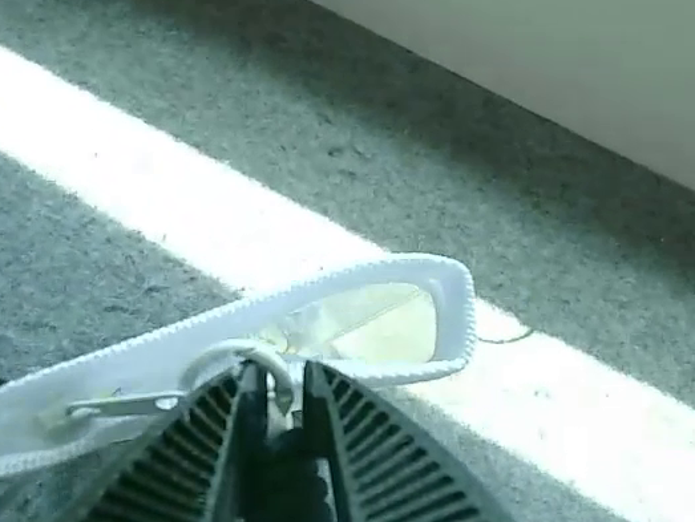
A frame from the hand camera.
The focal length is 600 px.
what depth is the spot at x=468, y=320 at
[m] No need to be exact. 0.17 m or so.
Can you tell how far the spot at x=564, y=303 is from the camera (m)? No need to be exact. Around 0.39 m.
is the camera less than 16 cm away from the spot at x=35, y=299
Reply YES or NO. NO
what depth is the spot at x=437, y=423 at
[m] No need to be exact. That's 0.34 m.
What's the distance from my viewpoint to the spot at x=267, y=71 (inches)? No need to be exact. Somewhere near 17 in.
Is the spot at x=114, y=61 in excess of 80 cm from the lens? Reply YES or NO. NO
